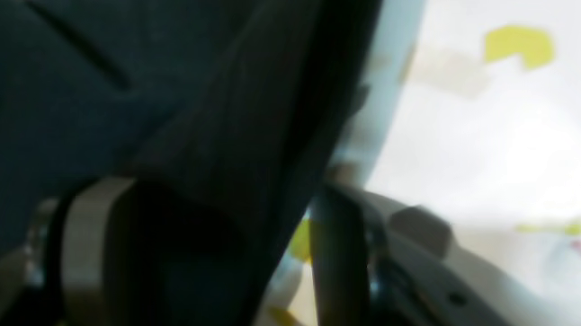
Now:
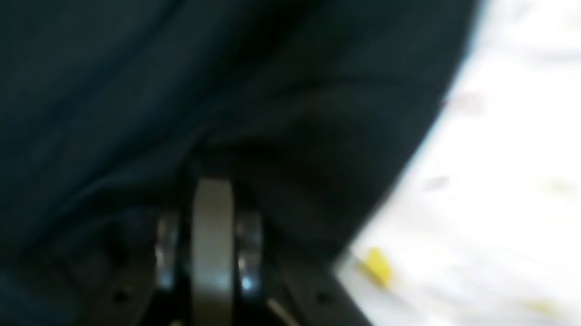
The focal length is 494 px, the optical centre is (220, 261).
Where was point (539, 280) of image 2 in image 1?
[534, 185]
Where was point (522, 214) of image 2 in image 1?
[477, 102]
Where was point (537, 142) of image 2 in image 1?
out of view
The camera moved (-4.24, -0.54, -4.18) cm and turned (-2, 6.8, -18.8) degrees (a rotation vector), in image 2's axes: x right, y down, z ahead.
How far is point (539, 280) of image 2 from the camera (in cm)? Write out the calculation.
In image 1: (534, 185)
Lens distortion: small
Corrected for the turn = (534, 185) rotated by (2, -6.8, 18.8) degrees = (468, 263)
Shift in x = 468 − 539 = -71 px
Pixels from centre = 468 − 220 = 248 px
Depth = (focal length × move right − pixels from centre × move ahead) / shift = (494 × (-4.24) − 248 × (-4.18)) / (-71) = (-2094.56 − (-1036.64)) / (-71) = -1057.92 / (-71) = 14.9 cm
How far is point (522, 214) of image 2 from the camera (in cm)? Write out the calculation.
In image 1: (477, 102)
Lens distortion: small
Corrected for the turn = (477, 102) rotated by (2, -6.8, 18.8) degrees = (447, 171)
Shift in x = 447 − 522 = -75 px
Pixels from centre = 447 − 220 = 227 px
Depth = (focal length × move right − pixels from centre × move ahead) / shift = (494 × (-4.24) − 227 × (-4.18)) / (-75) = (-2094.56 − (-948.86)) / (-75) = -1145.7 / (-75) = 15.3 cm
